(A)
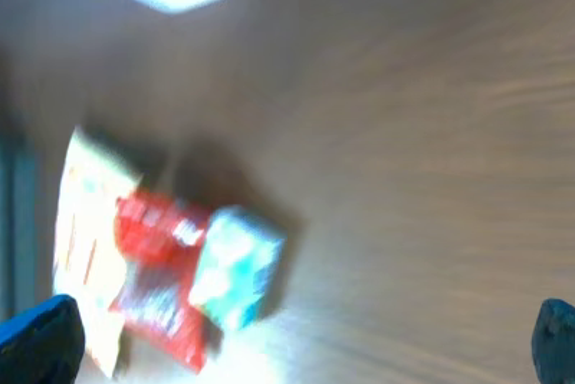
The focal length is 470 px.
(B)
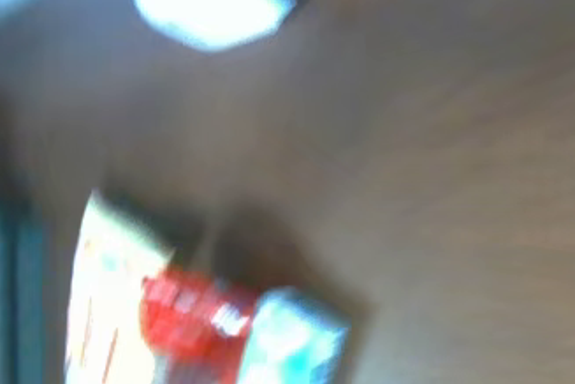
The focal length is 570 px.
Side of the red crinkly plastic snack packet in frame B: left.
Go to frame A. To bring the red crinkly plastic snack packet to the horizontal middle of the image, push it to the right.
